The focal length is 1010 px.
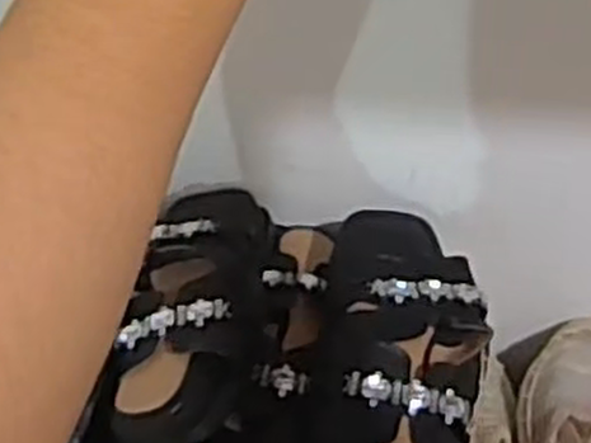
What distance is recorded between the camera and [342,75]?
0.725m

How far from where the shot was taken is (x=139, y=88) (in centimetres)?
24.5

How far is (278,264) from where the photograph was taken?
741mm

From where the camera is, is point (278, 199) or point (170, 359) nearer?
point (170, 359)

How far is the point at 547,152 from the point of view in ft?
2.436

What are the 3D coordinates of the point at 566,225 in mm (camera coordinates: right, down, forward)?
(205, 3, 770)

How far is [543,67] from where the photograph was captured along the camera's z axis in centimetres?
70.5

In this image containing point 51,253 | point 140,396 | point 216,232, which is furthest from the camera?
point 216,232

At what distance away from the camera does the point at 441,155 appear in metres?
0.757

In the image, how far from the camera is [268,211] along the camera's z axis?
2.563 ft

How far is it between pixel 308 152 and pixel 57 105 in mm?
525

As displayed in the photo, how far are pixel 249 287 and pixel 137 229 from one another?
411mm

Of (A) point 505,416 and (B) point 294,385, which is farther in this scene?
(A) point 505,416

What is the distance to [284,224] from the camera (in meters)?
0.790

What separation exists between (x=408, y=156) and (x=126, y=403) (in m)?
0.291

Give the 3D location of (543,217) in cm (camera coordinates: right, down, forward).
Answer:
(18.8, -0.3, 77.0)

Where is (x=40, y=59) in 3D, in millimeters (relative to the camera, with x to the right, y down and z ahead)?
(-61, -39, 241)

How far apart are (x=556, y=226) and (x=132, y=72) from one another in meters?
0.582

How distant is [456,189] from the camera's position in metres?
0.770

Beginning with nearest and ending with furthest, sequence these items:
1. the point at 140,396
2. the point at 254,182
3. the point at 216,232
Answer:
1. the point at 140,396
2. the point at 216,232
3. the point at 254,182

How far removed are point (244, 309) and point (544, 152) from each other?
0.253 metres

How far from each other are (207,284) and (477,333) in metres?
0.189

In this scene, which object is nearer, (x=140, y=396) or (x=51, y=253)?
(x=51, y=253)
